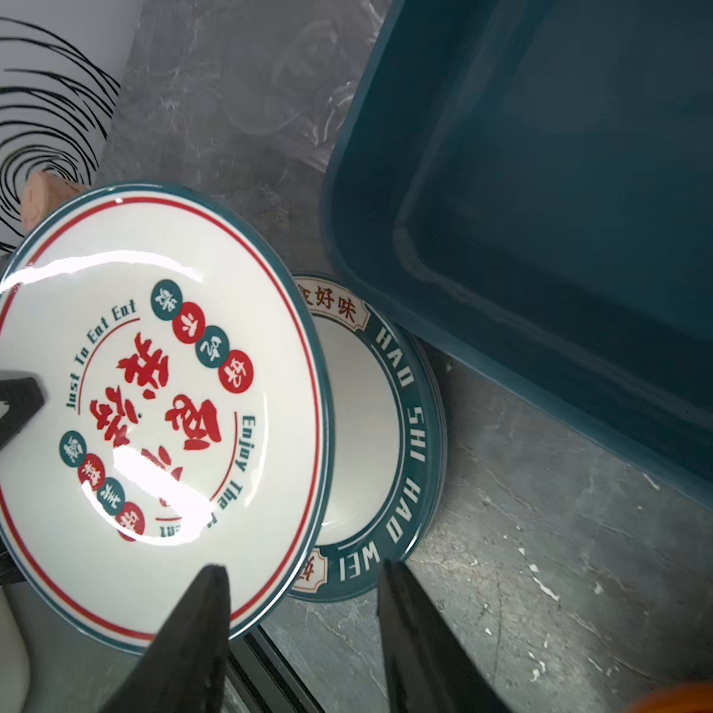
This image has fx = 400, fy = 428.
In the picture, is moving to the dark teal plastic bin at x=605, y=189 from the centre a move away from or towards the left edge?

away from

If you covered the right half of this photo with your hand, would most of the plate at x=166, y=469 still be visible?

yes

